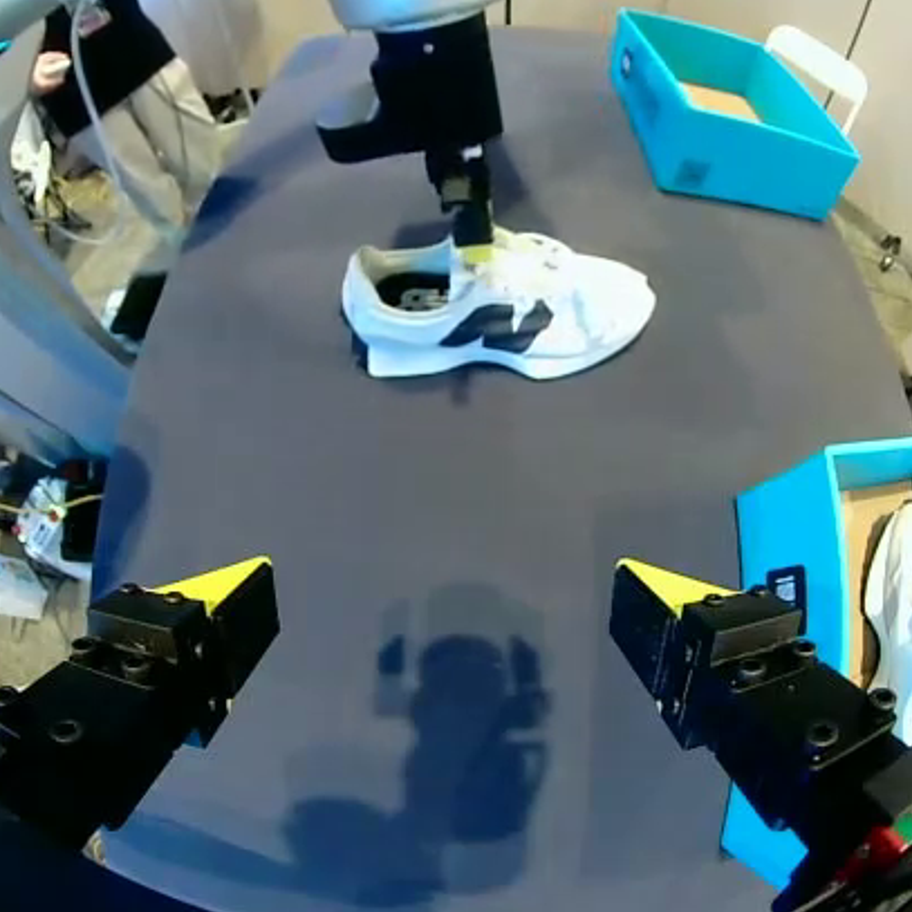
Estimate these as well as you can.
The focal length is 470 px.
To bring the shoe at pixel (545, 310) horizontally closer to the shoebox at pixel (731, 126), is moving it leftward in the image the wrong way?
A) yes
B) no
A
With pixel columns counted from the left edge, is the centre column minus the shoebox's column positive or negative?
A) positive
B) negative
B
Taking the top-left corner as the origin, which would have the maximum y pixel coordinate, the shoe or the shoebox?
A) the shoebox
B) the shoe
B
